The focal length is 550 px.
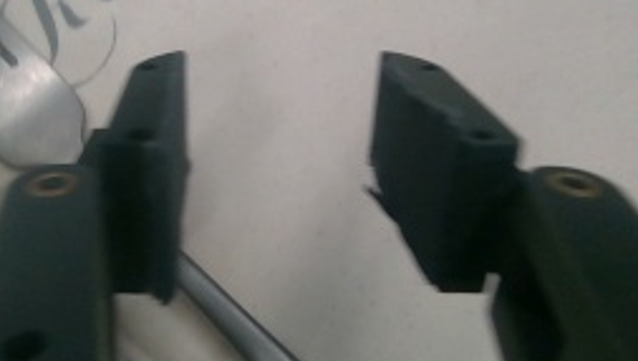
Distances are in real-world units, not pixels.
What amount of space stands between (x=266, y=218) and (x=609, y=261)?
83 millimetres

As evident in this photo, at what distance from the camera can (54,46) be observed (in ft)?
0.418

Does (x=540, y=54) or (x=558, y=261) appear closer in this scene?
(x=558, y=261)

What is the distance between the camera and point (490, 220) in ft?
0.288

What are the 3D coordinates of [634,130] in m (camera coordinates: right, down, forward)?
(0.096, -0.016, 0.181)

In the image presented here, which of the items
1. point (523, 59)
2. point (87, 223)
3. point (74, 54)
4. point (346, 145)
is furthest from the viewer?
point (523, 59)

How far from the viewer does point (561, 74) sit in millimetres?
174

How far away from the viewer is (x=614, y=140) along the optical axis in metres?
0.178

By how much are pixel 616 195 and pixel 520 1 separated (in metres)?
0.109

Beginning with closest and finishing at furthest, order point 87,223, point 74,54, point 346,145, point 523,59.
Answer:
point 87,223
point 74,54
point 346,145
point 523,59

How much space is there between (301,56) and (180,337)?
79 millimetres

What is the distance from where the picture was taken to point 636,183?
0.179 m

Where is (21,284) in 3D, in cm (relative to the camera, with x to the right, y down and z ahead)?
(-3.3, 1.2, 5.7)

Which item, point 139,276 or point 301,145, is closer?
point 139,276

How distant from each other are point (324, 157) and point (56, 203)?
8.5 cm

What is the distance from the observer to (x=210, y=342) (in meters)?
0.126

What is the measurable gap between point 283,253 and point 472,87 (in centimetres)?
7.5

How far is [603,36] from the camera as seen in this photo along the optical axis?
182 mm

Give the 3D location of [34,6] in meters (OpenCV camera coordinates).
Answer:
(-0.072, -0.044, 0.128)

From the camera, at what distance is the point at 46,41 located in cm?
12.7

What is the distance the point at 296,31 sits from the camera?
5.92 inches

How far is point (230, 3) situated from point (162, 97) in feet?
0.219

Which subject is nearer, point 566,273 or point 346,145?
point 566,273
